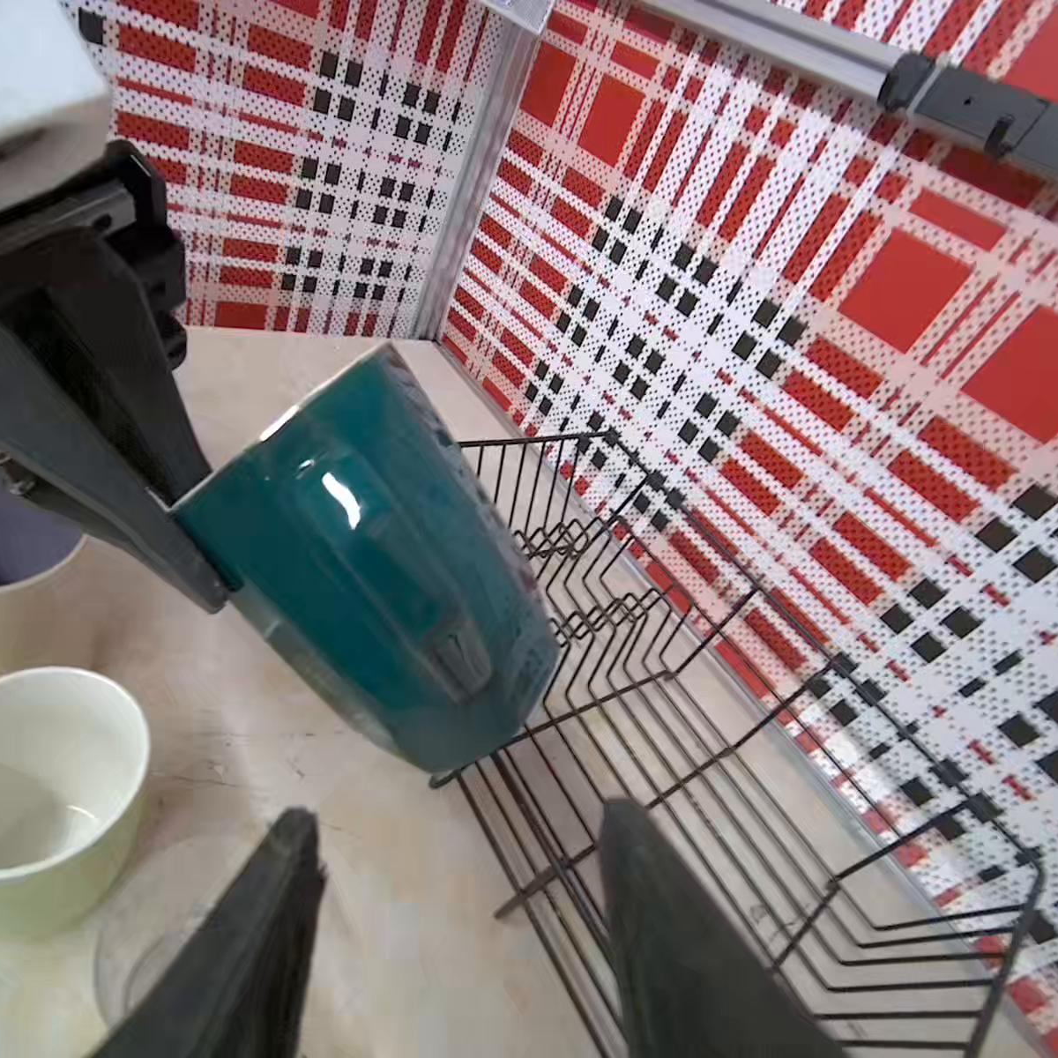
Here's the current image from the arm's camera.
I'm about to grab the dark teal cup. How wide is it? Answer in inches.
about 2.8 inches
How long would the dark teal cup be if I held it up to a ruler? Answer in inches.
about 4.2 inches
What's the camera depth reading for the mug located at (x=20, y=777)? Answer in inches.
about 10.8 inches
Tell me how far it is between the mug located at (x=20, y=777) and the dark teal cup located at (x=350, y=531). Answer in inches.
about 9.6 inches
